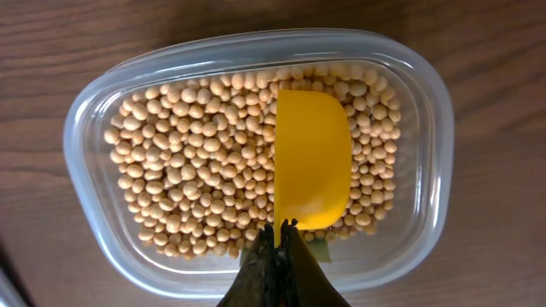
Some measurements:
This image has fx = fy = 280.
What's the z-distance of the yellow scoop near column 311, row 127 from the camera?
11.1 centimeters

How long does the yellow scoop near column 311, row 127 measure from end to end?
5.7 centimeters

